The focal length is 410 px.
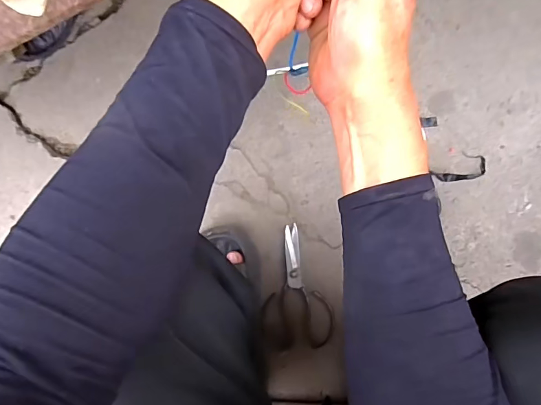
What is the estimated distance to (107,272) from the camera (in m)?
0.20

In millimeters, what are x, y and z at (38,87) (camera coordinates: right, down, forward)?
(-419, -208, 751)

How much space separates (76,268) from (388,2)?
219 millimetres

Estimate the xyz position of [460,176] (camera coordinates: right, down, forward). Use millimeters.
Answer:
(306, -42, 651)

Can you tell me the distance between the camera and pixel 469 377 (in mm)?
232

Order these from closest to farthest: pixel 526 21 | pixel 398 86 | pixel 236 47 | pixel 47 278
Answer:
pixel 47 278
pixel 236 47
pixel 398 86
pixel 526 21

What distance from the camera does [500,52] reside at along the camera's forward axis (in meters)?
0.63

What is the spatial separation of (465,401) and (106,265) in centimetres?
20.7

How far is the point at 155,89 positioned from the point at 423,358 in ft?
0.71

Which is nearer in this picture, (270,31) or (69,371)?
(69,371)

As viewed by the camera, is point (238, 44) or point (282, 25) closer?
point (238, 44)

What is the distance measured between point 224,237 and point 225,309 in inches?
13.57

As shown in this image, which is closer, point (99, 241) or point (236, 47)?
point (99, 241)

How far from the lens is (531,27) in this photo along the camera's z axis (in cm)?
62.9

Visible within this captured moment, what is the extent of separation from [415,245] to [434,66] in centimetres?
51.0

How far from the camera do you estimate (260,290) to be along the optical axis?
2.240ft

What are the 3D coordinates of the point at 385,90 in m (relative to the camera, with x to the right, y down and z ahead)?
(0.069, -0.067, 0.244)

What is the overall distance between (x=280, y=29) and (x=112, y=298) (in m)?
0.18

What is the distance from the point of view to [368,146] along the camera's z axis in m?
0.26

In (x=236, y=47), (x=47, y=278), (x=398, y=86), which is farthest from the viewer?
(x=398, y=86)

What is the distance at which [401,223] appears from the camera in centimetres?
24.7

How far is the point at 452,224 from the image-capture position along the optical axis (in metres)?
0.67

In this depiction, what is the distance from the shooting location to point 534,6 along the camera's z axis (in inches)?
24.66
